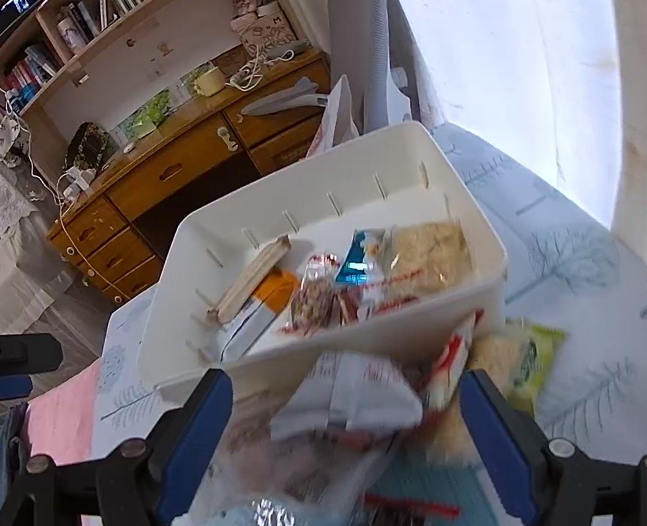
As the crow flies, the yellow-green packet located at (x=535, y=354) to the surface at (x=202, y=100) is 1.322 m.
As the crow flies, the surface at (x=205, y=379) to the surface at (x=492, y=57) is 0.411 m.
As the crow flies, the surface at (x=319, y=373) to the surface at (x=122, y=297) is 1.377 m.
